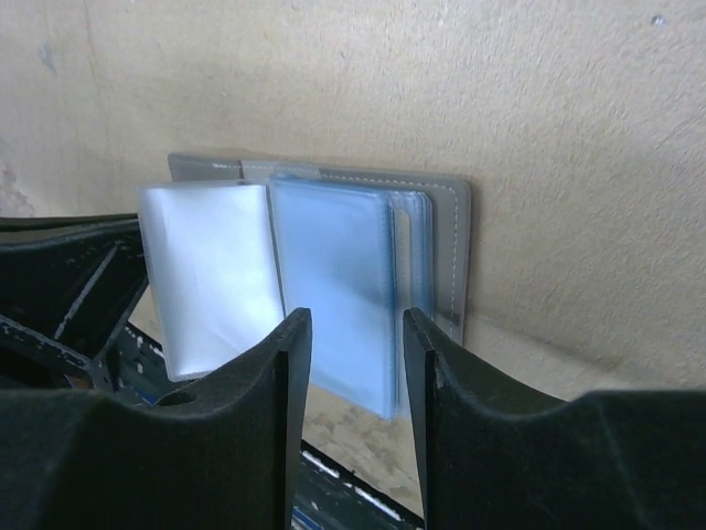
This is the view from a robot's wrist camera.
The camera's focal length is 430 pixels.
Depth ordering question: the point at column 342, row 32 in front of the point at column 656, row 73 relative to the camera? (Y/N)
N

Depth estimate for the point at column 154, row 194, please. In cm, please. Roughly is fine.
18

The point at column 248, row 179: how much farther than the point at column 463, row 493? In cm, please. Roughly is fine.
13

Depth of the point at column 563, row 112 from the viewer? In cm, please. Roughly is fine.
12

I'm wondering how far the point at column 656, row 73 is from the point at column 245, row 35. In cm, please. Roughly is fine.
14

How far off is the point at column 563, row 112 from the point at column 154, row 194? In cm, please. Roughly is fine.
15

